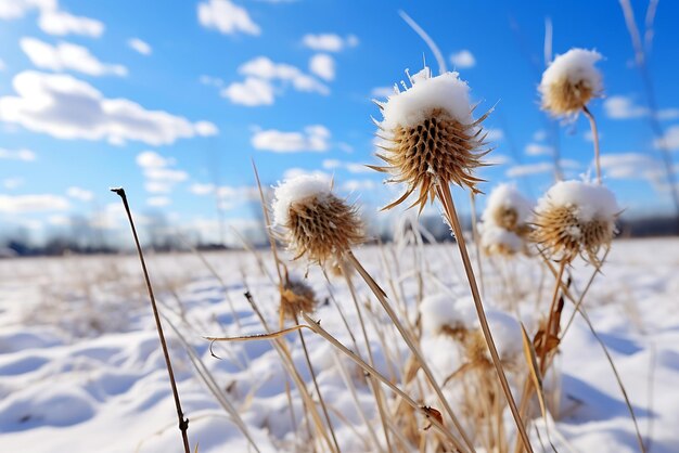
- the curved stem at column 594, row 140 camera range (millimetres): 367
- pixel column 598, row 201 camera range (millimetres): 298
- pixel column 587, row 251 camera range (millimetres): 290
